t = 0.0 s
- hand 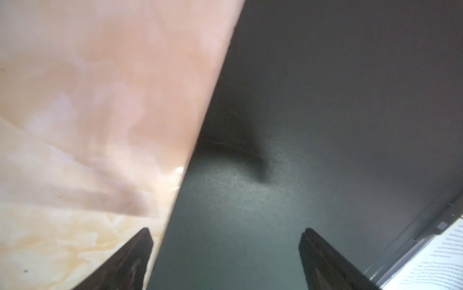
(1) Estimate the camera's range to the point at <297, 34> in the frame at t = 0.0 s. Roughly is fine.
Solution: 0.08m
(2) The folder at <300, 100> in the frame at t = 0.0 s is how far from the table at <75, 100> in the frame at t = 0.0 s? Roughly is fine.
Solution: 0.11m
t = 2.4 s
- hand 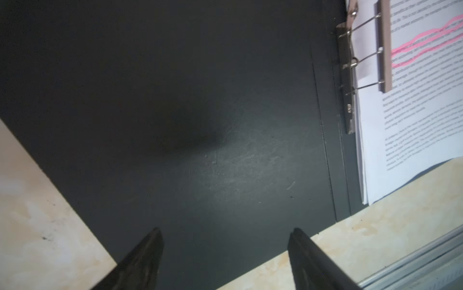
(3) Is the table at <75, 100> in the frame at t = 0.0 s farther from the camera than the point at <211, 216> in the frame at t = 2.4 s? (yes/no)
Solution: no
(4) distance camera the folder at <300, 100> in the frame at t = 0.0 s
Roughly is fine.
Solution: 0.09m
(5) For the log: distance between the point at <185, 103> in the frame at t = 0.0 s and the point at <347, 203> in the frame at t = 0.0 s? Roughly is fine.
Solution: 0.15m
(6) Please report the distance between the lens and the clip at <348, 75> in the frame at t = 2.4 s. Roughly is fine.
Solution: 0.15m
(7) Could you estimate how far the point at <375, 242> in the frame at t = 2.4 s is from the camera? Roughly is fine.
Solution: 0.24m
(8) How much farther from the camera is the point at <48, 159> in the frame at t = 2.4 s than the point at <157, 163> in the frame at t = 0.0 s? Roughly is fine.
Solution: 0.03m
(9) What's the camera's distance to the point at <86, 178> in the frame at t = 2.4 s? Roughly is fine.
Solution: 0.13m
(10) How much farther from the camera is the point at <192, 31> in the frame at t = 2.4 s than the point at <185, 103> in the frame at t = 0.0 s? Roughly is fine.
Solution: 0.04m
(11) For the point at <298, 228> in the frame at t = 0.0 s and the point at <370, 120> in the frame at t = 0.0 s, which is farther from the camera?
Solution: the point at <298, 228> in the frame at t = 0.0 s
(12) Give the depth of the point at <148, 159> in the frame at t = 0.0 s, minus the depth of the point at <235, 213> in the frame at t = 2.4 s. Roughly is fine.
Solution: -0.08m
